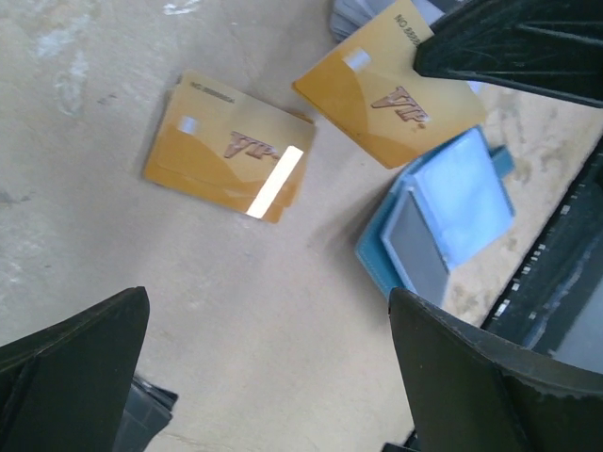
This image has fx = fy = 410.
For this photo, is the teal card holder seen at <439, 221> or the point at <328, 129> closer to the camera?
Answer:
The point at <328, 129>.
depth from camera for the point at <325, 81>
Answer:
The point at <325, 81> sits about 17.2cm away.
Tell me the distance from the viewpoint to the point at <52, 84>.
Answer:
19.5cm from the camera.
What distance is the point at <259, 379> from the camera at?
Answer:
28.6cm.
